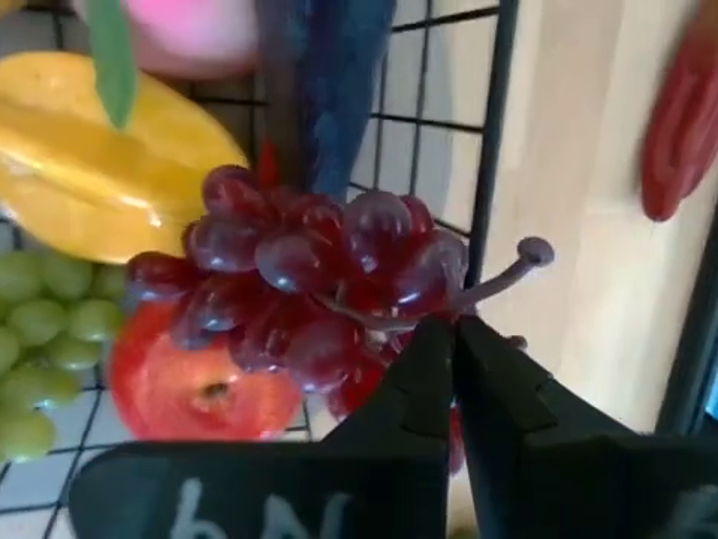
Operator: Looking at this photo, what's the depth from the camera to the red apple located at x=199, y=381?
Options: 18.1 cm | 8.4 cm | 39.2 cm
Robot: 18.1 cm
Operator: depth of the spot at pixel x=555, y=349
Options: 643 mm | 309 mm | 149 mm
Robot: 309 mm
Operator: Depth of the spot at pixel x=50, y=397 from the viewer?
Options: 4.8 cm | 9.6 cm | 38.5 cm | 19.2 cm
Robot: 19.2 cm
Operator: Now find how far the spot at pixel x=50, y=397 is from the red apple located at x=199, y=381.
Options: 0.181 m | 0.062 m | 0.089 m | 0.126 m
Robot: 0.062 m
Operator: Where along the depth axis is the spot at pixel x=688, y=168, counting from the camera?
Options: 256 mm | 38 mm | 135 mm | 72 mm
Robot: 256 mm
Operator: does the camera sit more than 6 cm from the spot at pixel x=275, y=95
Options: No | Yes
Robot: Yes
